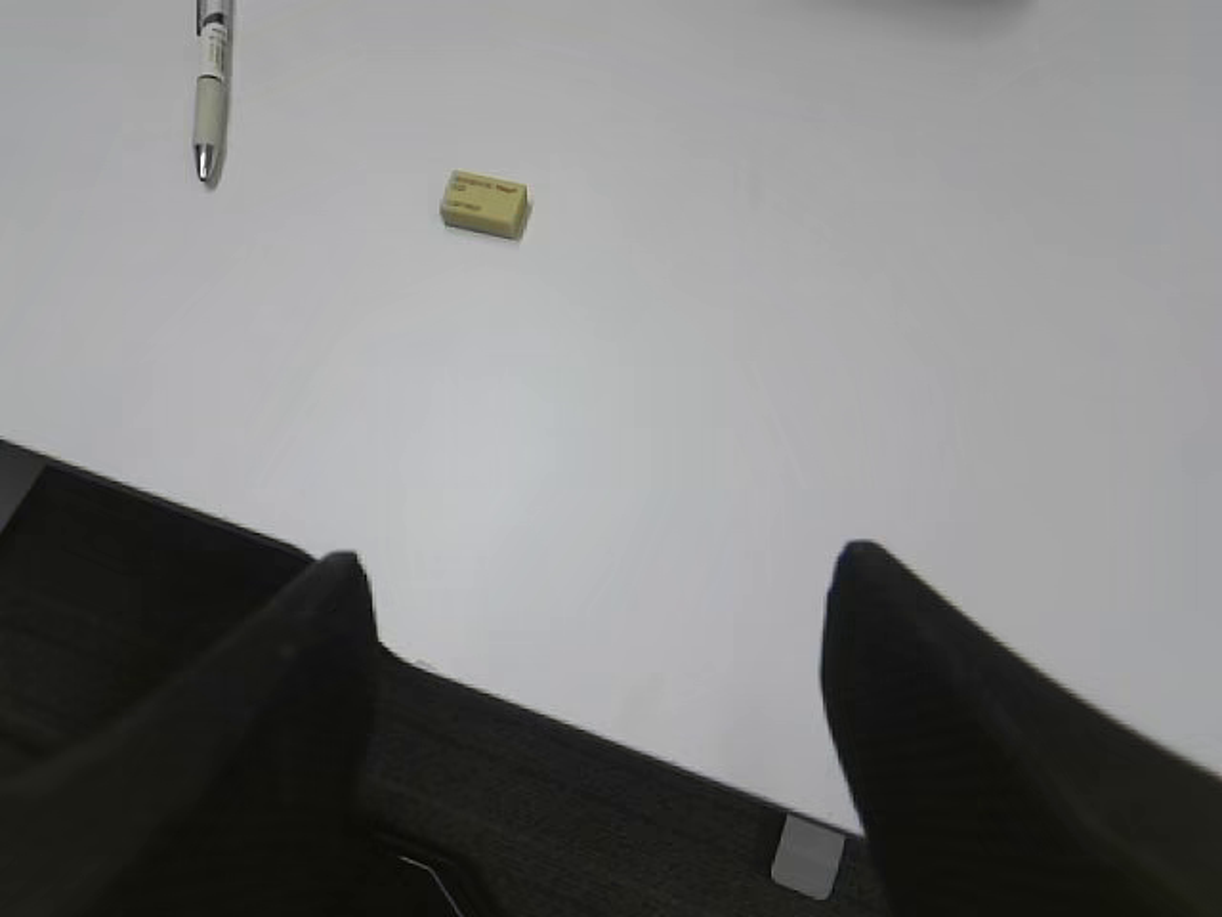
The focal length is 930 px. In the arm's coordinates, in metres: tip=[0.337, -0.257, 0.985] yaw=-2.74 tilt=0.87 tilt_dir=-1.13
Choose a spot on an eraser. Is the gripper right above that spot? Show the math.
Eraser: at (485, 205)
Going straight down, the gripper lands at: (630, 836)
Offset right in the picture ≈ -0.051 m
Offset up in the picture ≈ 0.216 m
Picture right, in the arm's axes = (cos(yaw), sin(yaw)) = (cos(-2.74), sin(-2.74)) = (-0.920, -0.391)
Picture up, in the arm's axes = (-sin(yaw), cos(yaw)) = (0.391, -0.920)
Move = offset right × picture right + offset up × picture up = -0.051 × (-0.920, -0.391) + 0.216 × (0.391, -0.920) = (0.131, -0.179) m
New position = tip + move = (0.337, -0.257) + (0.131, -0.179) = (0.468, -0.436) m
Length of the move = √(0.131² + (-0.179)²) = 0.222 m
Lined up (within 0.02 m)? 0.222 ≥ 0.02, so no
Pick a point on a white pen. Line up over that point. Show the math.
White pen: at (210, 90)
Going straight down, the gripper lands at: (630, 836)
Offset right in the picture ≈ -0.174 m
Offset up in the picture ≈ 0.283 m
Picture right, in the arm's axes = (cos(yaw), sin(yaw)) = (cos(-2.74), sin(-2.74)) = (-0.920, -0.391)
Picture up, in the arm's axes = (-sin(yaw), cos(yaw)) = (0.391, -0.920)
Move = offset right × picture right + offset up × picture up = -0.174 × (-0.920, -0.391) + 0.283 × (0.391, -0.920) = (0.271, -0.192) m
New position = tip + move = (0.337, -0.257) + (0.271, -0.192) = (0.608, -0.449) m
Length of the move = √(0.271² + (-0.192)²) = 0.332 m
Lined up to begin with (within 0.02 m)? 0.332 ≥ 0.02, so no
